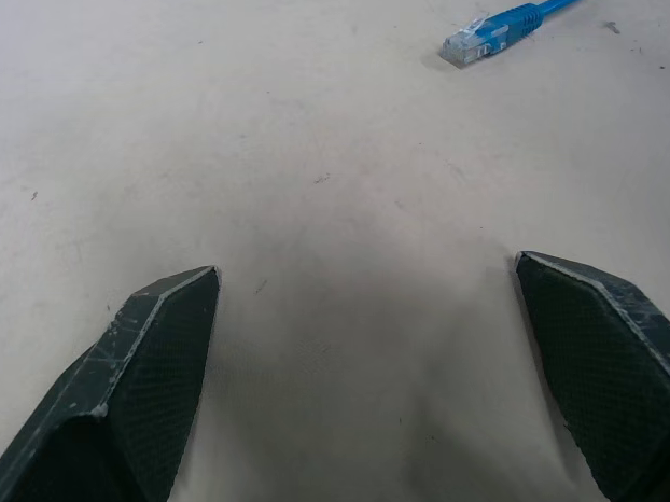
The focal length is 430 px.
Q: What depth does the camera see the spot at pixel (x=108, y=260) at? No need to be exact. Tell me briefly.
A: From the lens, the spot at pixel (x=108, y=260) is about 4 in away.
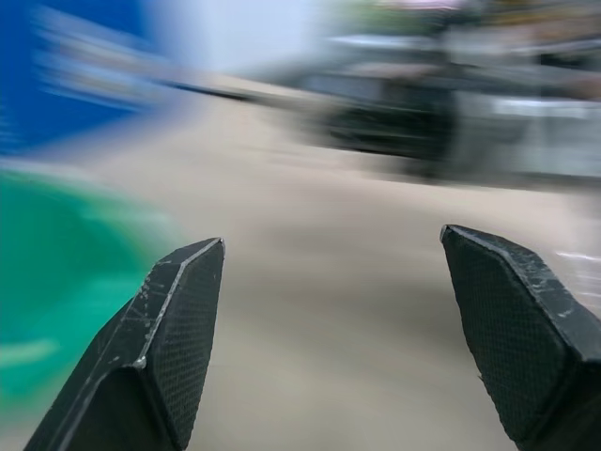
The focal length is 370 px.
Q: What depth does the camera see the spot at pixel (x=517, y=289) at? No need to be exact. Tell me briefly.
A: From the lens, the spot at pixel (x=517, y=289) is about 3 in away.
